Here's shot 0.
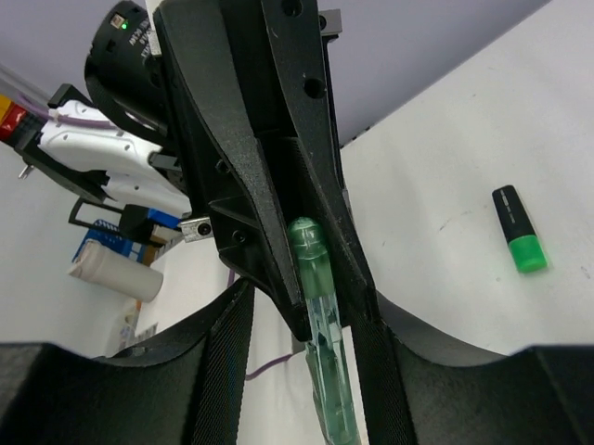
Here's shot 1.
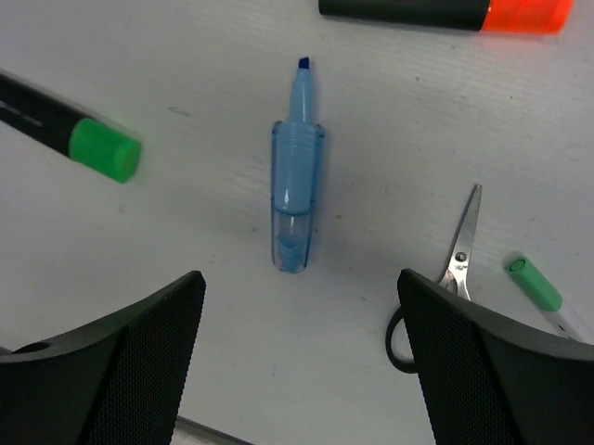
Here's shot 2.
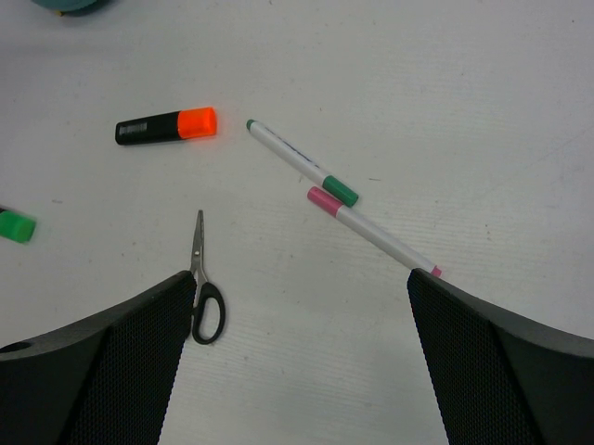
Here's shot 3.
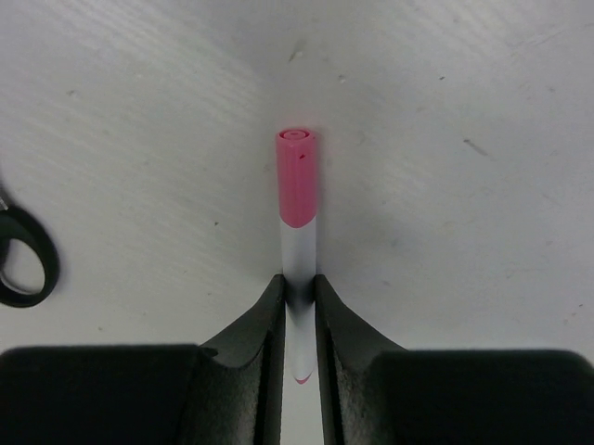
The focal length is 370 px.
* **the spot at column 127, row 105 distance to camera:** 4.5 inches
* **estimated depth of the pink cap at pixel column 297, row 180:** 4.6 inches
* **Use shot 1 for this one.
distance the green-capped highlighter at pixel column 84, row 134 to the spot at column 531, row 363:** 8.8 inches
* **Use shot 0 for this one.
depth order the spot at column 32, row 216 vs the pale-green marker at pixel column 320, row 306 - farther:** the spot at column 32, row 216
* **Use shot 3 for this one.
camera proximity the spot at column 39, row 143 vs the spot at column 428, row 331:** the spot at column 39, row 143
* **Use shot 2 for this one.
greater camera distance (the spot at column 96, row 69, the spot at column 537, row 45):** the spot at column 96, row 69
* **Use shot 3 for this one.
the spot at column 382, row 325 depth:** 6.5 inches
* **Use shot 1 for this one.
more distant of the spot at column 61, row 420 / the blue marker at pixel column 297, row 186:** the blue marker at pixel column 297, row 186
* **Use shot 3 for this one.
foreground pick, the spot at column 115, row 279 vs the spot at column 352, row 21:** the spot at column 352, row 21
